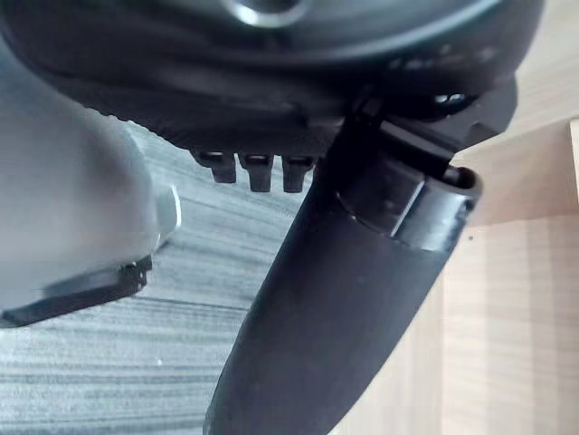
Between the point at x=538, y=343 and the point at x=320, y=146, the one that comes first in depth is the point at x=320, y=146.
The point at x=121, y=319 lies at a distance from the point at x=538, y=343 of about 80.6 cm.
The straight-line distance between the point at x=320, y=146 and the point at x=137, y=299 is 48.7 cm.
Of the point at x=15, y=95 and the point at x=284, y=60, the one with the larger depth is the point at x=15, y=95.
The point at x=137, y=299 and the point at x=221, y=131 differ in depth, and the closer of them is the point at x=221, y=131.
The camera sees the point at x=121, y=319 at a depth of 43.7 cm.
In the real scene, the point at x=221, y=131 and the point at x=284, y=60 are separated by 3.4 cm, point to point.
